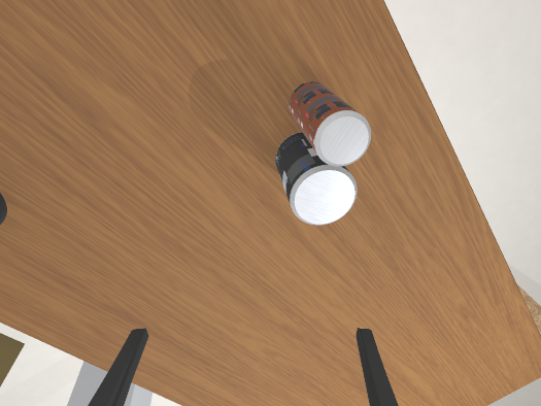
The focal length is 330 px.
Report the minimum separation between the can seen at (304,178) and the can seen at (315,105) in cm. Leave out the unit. 1
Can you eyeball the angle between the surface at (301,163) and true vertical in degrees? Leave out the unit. 0
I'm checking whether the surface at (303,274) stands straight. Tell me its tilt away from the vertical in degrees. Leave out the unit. 90
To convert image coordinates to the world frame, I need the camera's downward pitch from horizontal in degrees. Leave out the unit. 58
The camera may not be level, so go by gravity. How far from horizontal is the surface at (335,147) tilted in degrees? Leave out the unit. 0
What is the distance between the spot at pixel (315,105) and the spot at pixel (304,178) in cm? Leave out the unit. 7
